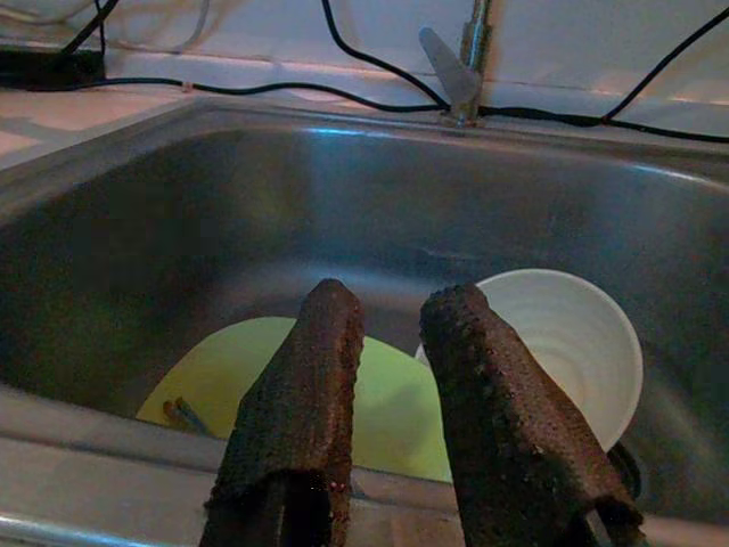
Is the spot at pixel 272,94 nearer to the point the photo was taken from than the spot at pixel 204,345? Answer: no
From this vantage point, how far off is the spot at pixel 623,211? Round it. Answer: Close to 40 cm.
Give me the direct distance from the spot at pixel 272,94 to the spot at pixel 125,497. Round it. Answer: It's about 48 cm.
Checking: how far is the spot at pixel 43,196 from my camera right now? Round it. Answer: I'd say 25 cm.
